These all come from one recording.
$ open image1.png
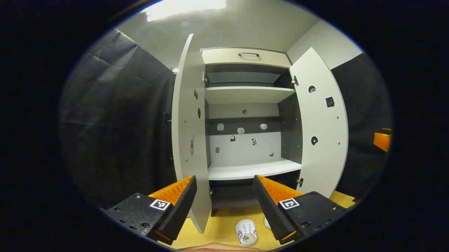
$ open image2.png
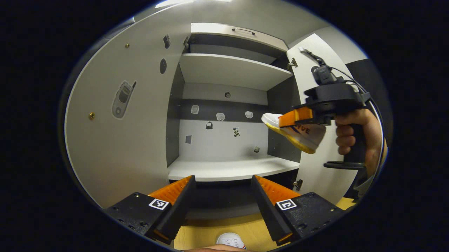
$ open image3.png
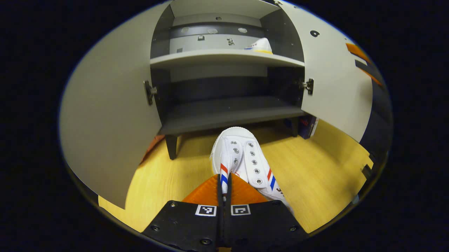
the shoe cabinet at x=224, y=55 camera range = 22.4 cm
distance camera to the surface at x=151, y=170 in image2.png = 16.3 cm
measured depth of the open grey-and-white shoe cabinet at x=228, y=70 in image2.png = 42.8 cm
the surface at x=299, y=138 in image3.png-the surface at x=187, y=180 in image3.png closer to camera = the surface at x=187, y=180 in image3.png
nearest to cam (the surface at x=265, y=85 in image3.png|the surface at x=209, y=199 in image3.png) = the surface at x=209, y=199 in image3.png
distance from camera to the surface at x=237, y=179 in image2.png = 29.1 cm
